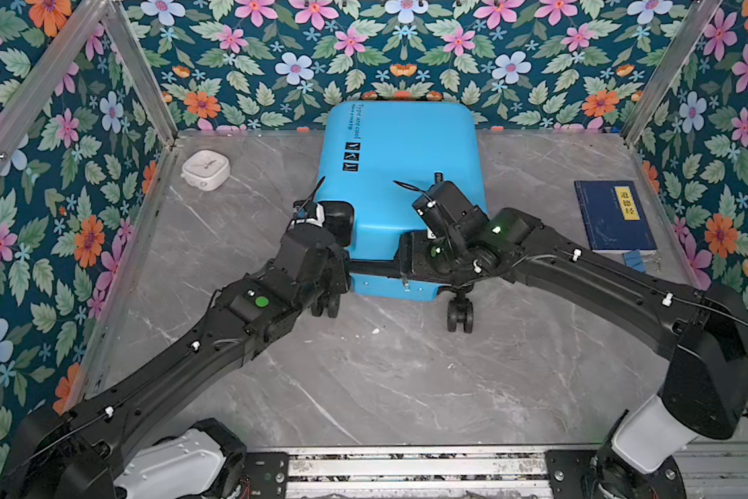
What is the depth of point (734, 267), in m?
0.92
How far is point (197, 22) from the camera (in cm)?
101.5
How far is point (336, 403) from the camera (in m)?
0.83
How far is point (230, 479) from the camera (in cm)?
65.4
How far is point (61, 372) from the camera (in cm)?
85.9
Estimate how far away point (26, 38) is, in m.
0.78
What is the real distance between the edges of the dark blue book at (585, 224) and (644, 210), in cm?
13.5
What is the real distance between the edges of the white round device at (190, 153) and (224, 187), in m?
0.13
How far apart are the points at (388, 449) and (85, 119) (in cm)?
81.8
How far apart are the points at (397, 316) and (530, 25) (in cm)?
66.5
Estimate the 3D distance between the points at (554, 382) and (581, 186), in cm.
45.3
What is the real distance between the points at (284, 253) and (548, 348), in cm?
55.5
